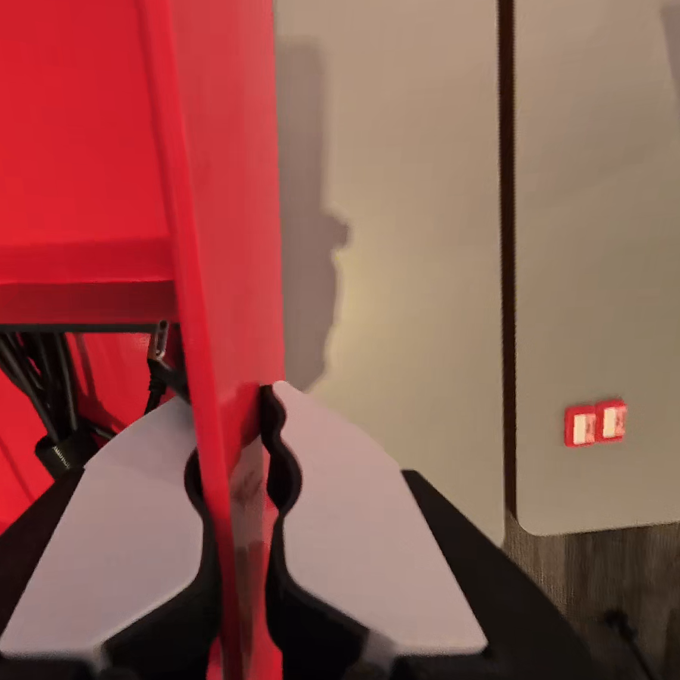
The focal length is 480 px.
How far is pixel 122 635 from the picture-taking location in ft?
0.180

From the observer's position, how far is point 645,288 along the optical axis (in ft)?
1.387

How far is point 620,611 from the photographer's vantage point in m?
1.351

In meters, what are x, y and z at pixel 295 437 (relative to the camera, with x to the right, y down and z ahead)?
(-0.010, 0.022, 0.103)

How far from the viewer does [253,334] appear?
11.8 centimetres

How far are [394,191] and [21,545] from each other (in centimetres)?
32.9

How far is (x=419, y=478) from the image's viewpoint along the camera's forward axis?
0.095m

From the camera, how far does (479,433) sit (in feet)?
1.328

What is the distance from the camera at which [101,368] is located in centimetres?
18.3

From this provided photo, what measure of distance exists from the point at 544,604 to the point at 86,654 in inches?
2.55

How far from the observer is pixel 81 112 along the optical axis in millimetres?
161

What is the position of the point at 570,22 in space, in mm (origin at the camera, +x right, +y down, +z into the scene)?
(135, -191, 372)

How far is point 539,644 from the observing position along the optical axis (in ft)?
0.213

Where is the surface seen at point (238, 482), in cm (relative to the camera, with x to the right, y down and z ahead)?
(-2.3, 3.2, 10.2)
